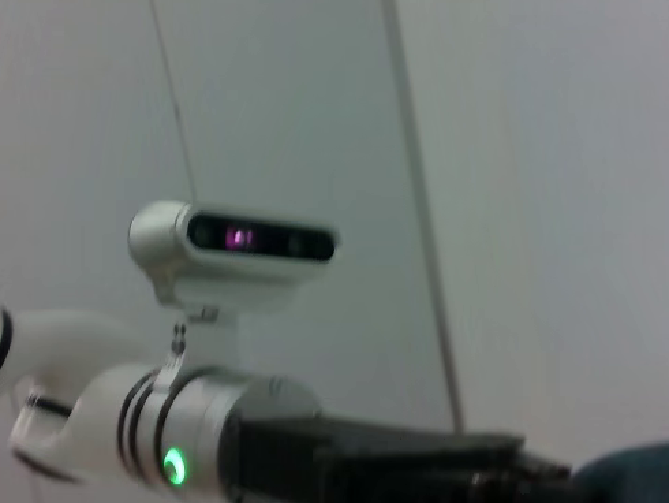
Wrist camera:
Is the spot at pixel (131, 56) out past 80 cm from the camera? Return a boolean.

True

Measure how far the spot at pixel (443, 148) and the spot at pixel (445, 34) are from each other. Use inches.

6.7

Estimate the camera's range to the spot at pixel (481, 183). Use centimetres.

110.1

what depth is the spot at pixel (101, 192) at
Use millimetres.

1294

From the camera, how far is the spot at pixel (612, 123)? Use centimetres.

76.9

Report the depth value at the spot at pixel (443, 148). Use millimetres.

1201

